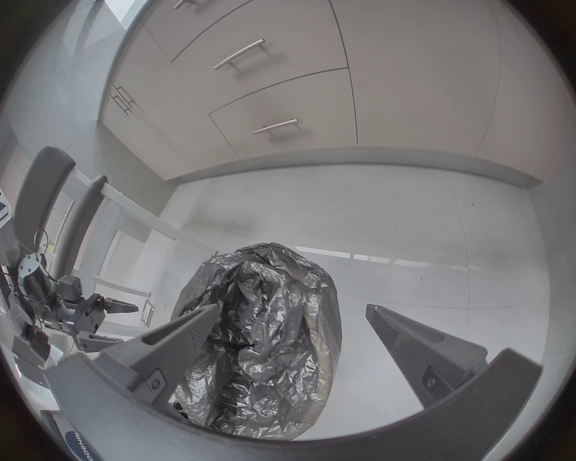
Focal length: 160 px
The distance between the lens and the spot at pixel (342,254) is 15.0 in.
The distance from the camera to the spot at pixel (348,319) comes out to 12.0 in.
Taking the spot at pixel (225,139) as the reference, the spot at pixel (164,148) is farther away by 4.8 in.
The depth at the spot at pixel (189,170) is 29.6 in.
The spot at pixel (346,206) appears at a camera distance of 17.4 in.
